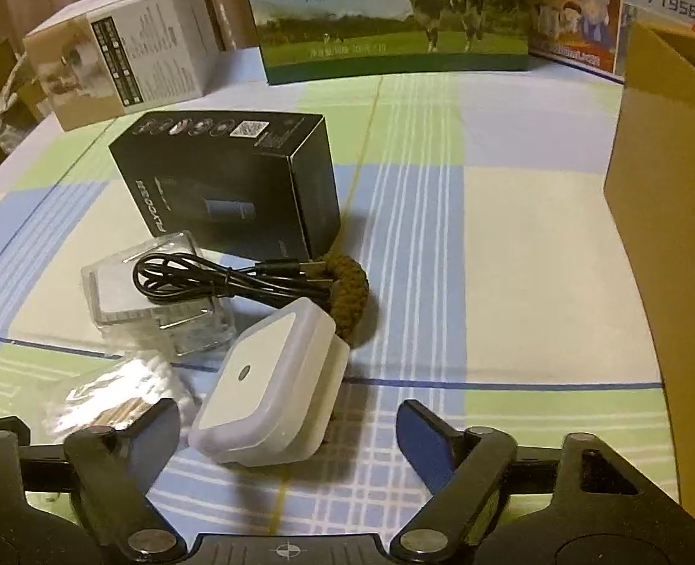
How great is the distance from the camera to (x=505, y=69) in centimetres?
43.0

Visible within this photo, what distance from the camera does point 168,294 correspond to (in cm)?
21.3

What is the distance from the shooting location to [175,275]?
0.216 meters

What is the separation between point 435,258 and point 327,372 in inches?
4.66

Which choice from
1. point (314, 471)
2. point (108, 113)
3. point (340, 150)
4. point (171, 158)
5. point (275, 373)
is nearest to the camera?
point (275, 373)

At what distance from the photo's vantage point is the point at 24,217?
1.150ft

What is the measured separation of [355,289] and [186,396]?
0.095 m

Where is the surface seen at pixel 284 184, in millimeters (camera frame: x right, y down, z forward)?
(-30, -48, 223)

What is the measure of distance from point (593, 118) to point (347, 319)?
0.318m

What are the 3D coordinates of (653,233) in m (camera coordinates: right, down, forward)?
(0.168, -0.027, 0.212)

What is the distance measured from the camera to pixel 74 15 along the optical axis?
366 millimetres

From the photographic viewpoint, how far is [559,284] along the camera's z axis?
24.5 centimetres

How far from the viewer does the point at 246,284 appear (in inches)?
8.54

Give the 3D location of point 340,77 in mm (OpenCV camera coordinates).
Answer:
(-2, -209, 443)

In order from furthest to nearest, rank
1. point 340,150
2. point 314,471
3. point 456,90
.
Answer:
point 456,90 > point 340,150 > point 314,471

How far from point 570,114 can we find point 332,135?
8.62 inches

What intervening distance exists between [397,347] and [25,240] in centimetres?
32.1

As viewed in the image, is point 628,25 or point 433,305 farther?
point 628,25

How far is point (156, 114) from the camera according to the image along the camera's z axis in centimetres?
26.3

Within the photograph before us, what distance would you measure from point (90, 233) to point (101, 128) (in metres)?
0.199

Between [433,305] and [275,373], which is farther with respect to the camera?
[433,305]

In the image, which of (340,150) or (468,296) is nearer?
(468,296)

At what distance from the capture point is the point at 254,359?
0.183 meters
